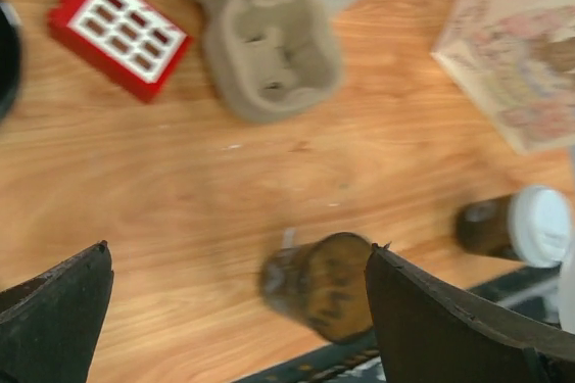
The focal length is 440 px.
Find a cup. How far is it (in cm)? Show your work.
Location: (315, 290)
Edge pixels: (315, 243), (316, 332)
Apparent size = sqrt((316 - 315)**2 + (332 - 243)**2) = 89 px
Actual size ~ 6.6 cm
Distance = focal length * actual size / apparent size = 440 * 6.6 / 89 = 32.6 cm
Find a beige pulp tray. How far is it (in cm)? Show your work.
Location: (272, 50)
Edge pixels: (203, 45), (318, 1)
Apparent size = sqrt((318 - 203)**2 + (45 - 1)**2) = 123 px
Actual size ~ 10.6 cm
Distance = focal length * actual size / apparent size = 440 * 10.6 / 123 = 37.9 cm
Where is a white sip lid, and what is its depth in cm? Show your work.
Location: (539, 211)
Edge pixels: (533, 267), (546, 187)
Apparent size = sqrt((546 - 533)**2 + (267 - 187)**2) = 81 px
Actual size ~ 8.6 cm
Distance = focal length * actual size / apparent size = 440 * 8.6 / 81 = 46.7 cm
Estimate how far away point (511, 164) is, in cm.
61.4
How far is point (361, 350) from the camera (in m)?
0.479
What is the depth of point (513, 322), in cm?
8.6
